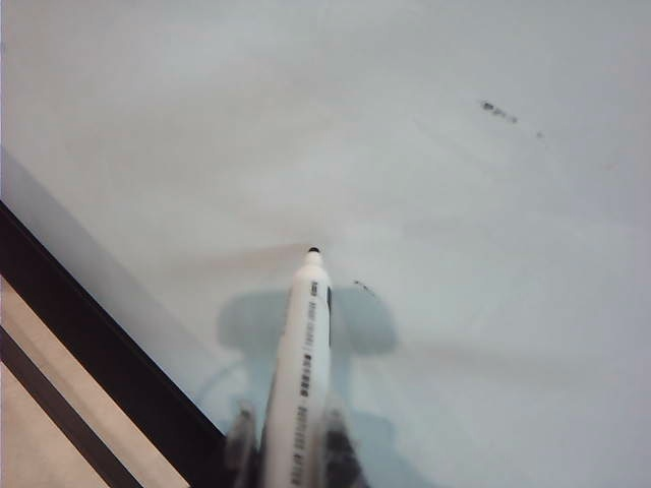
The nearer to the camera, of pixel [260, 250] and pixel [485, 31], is pixel [485, 31].
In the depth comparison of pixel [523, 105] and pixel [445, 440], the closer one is pixel [523, 105].
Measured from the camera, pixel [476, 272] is 14.9 cm away.
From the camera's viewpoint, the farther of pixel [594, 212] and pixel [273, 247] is pixel [273, 247].
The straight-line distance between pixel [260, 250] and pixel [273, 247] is 0.9 cm.
